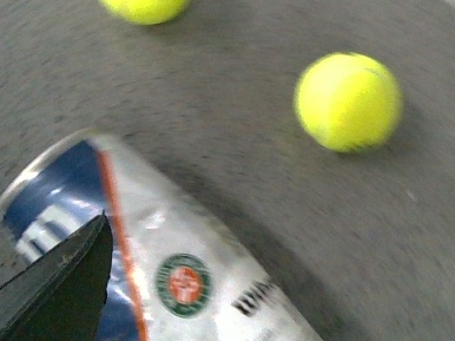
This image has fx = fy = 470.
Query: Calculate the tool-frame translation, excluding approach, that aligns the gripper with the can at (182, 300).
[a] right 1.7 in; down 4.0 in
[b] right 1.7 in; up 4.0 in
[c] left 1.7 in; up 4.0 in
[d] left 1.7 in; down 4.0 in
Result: d
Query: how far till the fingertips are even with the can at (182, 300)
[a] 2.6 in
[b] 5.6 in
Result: a
